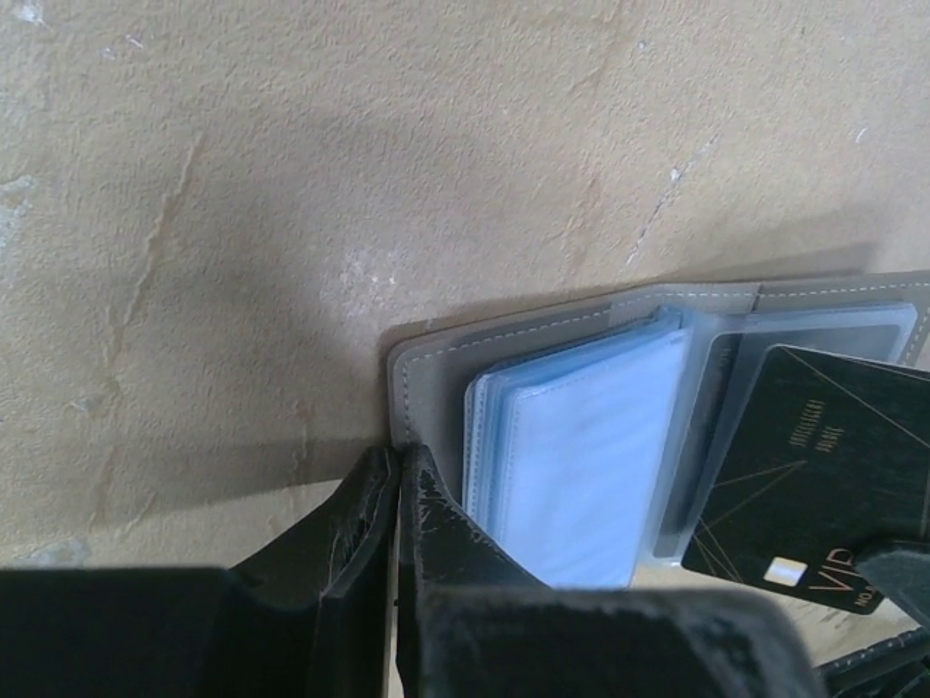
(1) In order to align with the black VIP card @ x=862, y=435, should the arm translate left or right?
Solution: Right
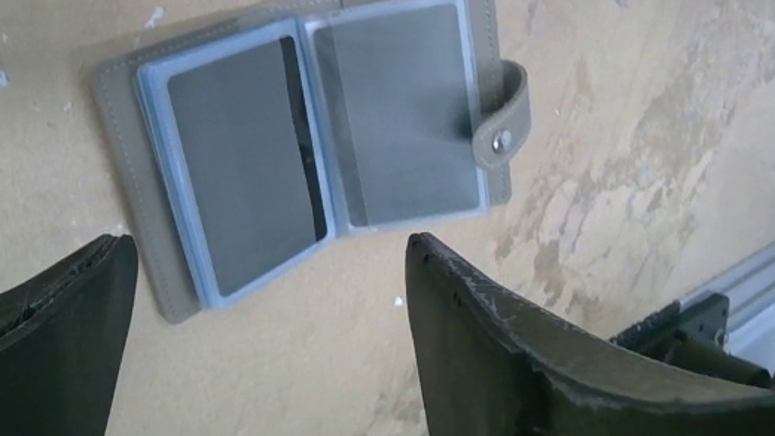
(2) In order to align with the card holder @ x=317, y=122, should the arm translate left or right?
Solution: Right
